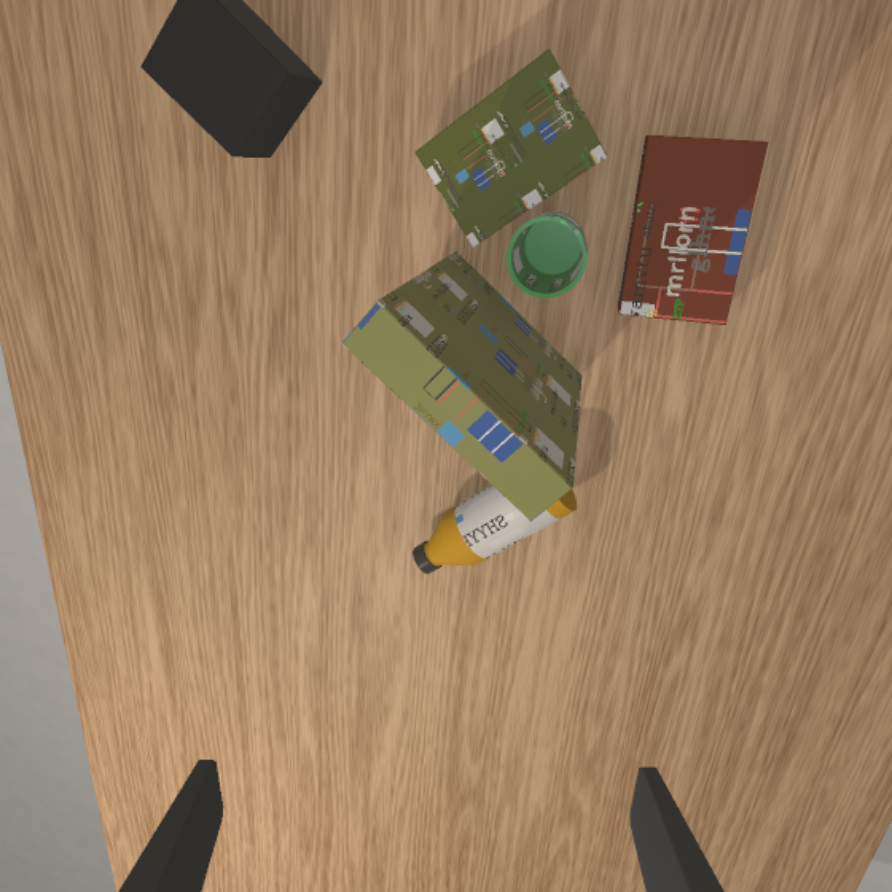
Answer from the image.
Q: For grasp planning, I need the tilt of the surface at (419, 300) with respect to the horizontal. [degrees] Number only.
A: 90
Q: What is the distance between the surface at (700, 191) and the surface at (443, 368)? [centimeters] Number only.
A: 25.3
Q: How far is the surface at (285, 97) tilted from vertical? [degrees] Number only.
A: 0
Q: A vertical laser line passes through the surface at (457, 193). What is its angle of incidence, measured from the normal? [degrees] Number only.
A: 0
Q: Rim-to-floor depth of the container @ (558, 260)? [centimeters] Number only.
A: 7.5
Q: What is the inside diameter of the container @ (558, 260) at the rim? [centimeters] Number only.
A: 5.1
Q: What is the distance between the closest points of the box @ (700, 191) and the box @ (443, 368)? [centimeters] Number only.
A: 6.3
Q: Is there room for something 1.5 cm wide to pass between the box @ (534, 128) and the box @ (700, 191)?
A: Yes
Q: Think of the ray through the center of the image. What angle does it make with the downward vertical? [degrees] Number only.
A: 26
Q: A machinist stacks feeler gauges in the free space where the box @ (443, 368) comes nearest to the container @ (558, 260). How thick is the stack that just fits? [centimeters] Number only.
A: 3.1
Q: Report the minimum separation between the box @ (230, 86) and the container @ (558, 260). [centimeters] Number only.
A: 19.9
